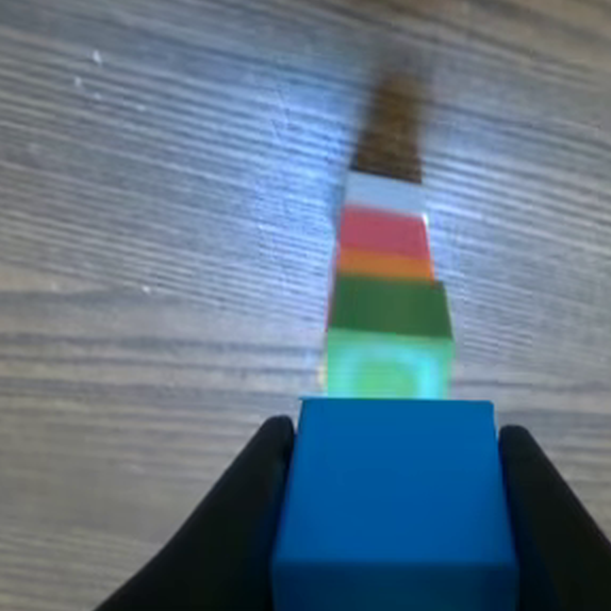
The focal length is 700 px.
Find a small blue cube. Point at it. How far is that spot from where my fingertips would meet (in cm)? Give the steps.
Where the fingertips would meet: at (394, 460), depth: about 9.9 cm
Small blue cube: at (392, 548), depth: about 7.0 cm
Forward = object depth - fingertip depth = 7.0 - 9.9 = -2.9 cm
Right of the fingertips: about 0.0 cm
Down from the fingertips: about 0.0 cm
Distance = sqrt(forward^2 + right^2 + down^2) = sqrt((-2.9)^2 + 0.0^2 + 0.0^2) = 2.9 cm
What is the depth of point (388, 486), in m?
0.077
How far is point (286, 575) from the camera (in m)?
0.067
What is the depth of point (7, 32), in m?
0.210
